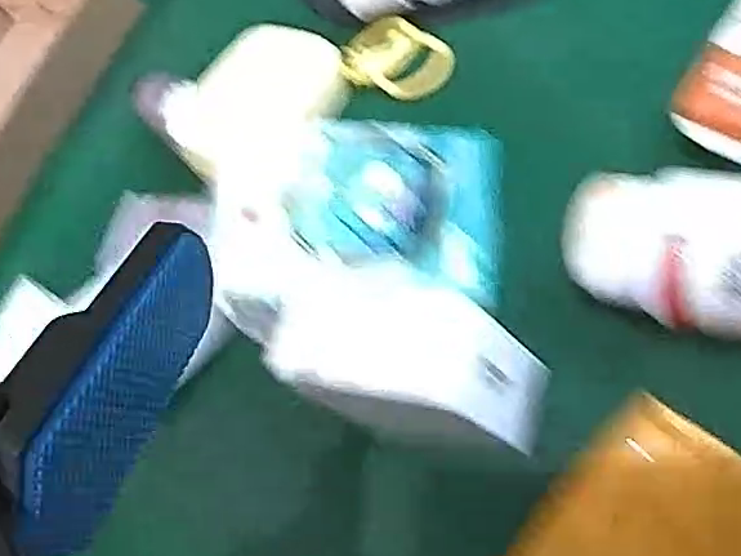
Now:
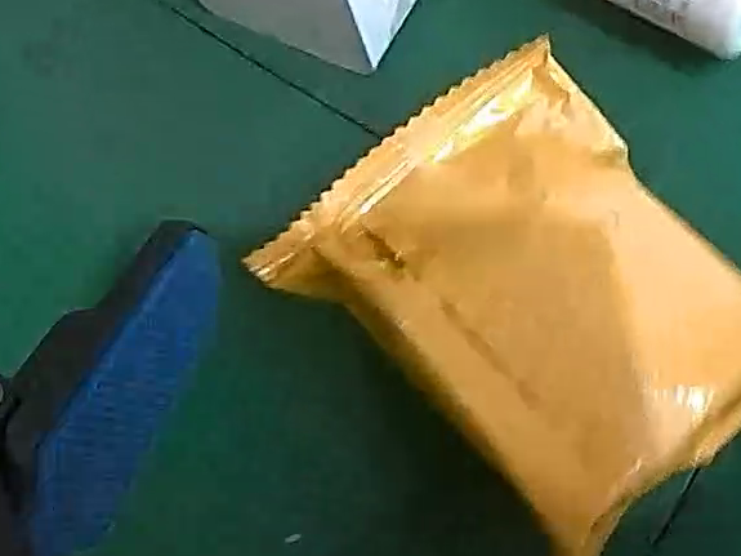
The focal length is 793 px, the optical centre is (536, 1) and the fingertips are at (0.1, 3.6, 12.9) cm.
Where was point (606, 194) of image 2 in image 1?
[738, 509]
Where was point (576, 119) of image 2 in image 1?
[694, 448]
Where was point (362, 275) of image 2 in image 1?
out of view
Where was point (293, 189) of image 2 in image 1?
out of view
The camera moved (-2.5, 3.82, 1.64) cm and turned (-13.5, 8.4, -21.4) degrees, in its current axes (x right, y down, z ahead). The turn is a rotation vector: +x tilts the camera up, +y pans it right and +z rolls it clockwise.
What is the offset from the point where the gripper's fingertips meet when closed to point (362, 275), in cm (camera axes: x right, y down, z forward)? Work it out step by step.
Same point in image 1: out of view, so can't triangulate
Depth by eye ≈ 11.3 cm
Right of the camera ≈ -2.6 cm
Down from the camera ≈ 4.1 cm
From the fingertips = (right, down, depth) - fingertips = (-2.6, 4.1, 11.3) - (0.1, 3.6, 12.9) = (-2.7, 0.5, -1.6) cm
Would closing now pinch that exact spot? maybe
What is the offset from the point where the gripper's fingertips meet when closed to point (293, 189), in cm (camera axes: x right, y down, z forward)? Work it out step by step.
Same point in image 1: out of view, so can't triangulate
Depth by eye ≈ 15.2 cm
Right of the camera ≈ -4.9 cm
Down from the camera ≈ 3.8 cm
From the fingertips = (right, down, depth) - fingertips = (-4.9, 3.8, 15.2) - (0.1, 3.6, 12.9) = (-5.0, 0.2, 2.3) cm
Would closing now pinch that exact spot? no
